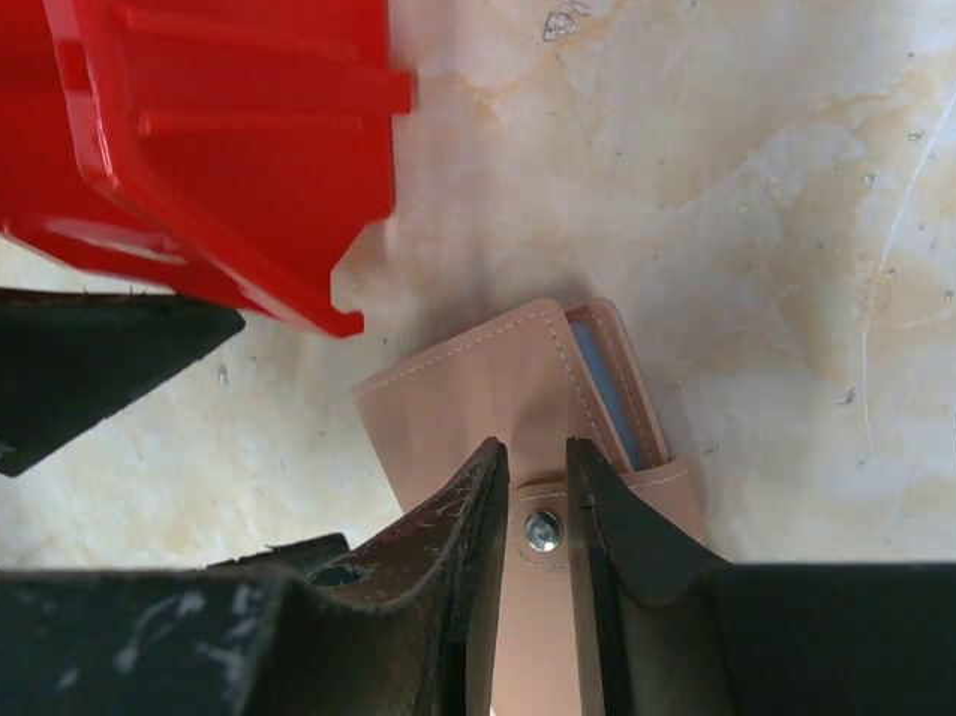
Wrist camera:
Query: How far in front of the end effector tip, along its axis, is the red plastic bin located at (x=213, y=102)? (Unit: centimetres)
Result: About 3.0 centimetres along the axis.
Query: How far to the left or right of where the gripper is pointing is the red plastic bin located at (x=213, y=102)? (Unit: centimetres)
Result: Should be 5.8 centimetres left.
